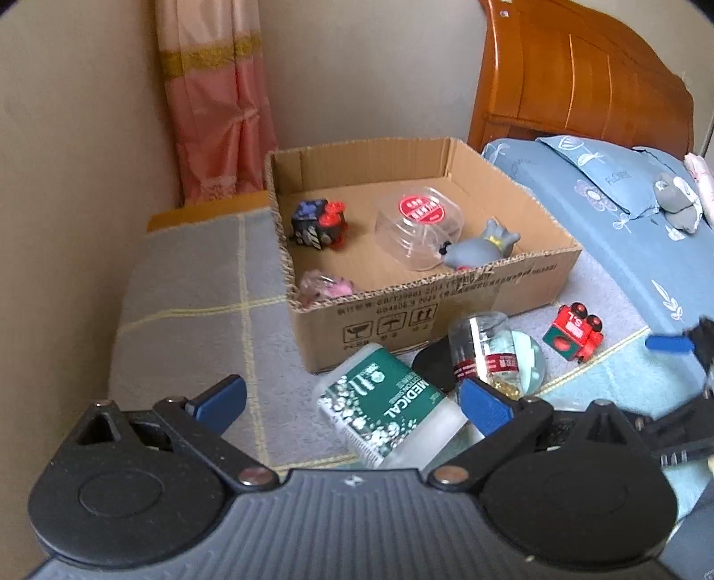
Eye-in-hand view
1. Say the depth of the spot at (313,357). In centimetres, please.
22.8 cm
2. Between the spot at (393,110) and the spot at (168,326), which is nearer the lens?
the spot at (168,326)
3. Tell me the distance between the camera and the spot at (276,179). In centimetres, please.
37.0 cm
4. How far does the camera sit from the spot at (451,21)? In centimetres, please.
75.9 cm
